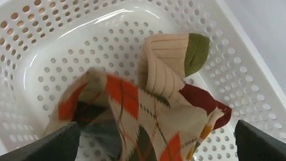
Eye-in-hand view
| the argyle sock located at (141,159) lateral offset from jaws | left 1.3 centimeters |
